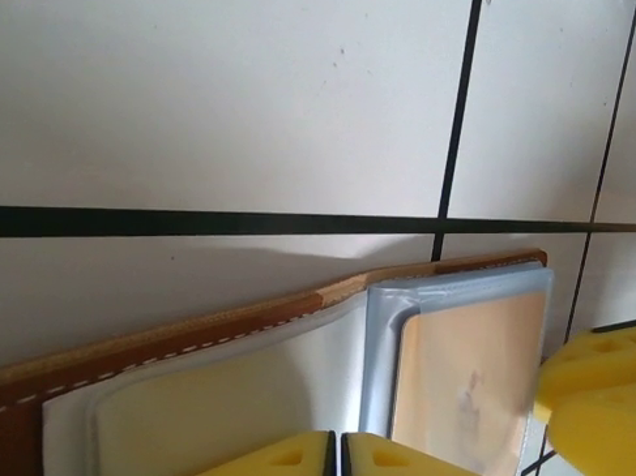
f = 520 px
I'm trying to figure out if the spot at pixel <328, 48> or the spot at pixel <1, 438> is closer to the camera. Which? That would be the spot at pixel <1, 438>.
